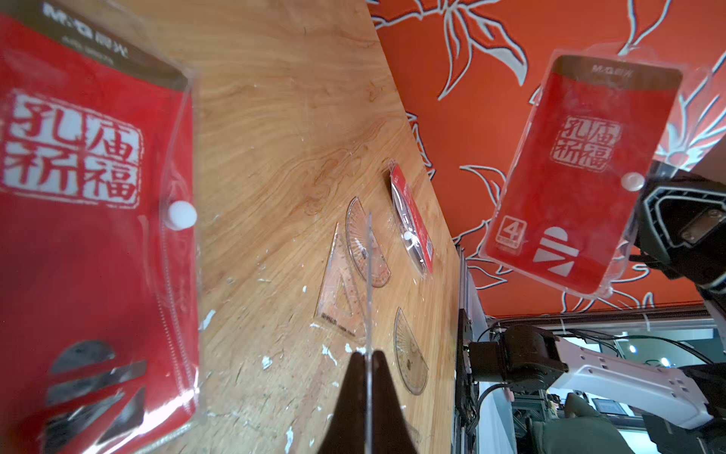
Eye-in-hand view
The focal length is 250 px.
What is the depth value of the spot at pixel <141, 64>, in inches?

5 in

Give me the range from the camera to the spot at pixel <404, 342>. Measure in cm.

30 cm

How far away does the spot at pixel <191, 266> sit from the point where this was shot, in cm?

12 cm

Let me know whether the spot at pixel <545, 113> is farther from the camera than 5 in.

yes

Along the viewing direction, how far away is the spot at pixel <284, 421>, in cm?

15 cm

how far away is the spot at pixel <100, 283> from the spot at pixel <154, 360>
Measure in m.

0.03 m

